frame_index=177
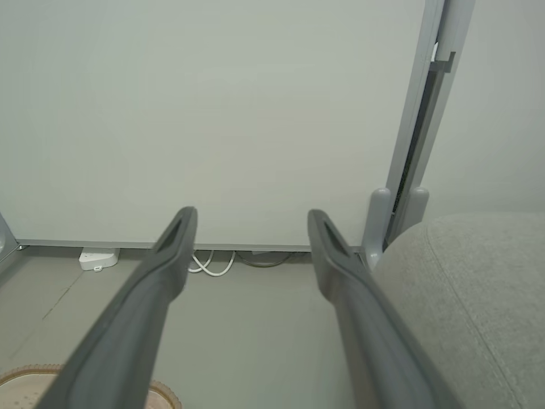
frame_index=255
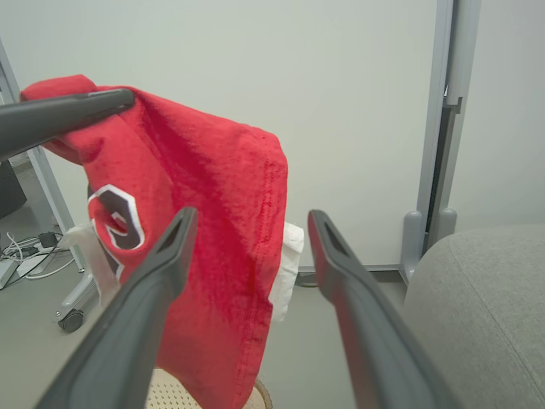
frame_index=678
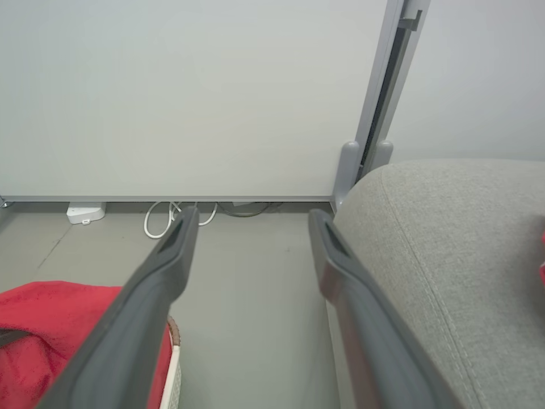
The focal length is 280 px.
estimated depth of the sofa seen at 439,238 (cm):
27.2
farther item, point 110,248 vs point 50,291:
point 110,248
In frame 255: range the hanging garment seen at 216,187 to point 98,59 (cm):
64.2
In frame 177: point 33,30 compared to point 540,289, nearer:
point 540,289
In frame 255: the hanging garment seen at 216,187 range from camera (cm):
15.7
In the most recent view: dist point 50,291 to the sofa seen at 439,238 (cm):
34.3
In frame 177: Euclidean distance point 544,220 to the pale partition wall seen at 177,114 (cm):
56.0
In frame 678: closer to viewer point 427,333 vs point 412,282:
point 427,333
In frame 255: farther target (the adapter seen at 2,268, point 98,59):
adapter seen at 2,268
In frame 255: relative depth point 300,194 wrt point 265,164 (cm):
54.0
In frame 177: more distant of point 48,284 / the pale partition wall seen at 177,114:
point 48,284
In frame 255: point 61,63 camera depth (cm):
59.4
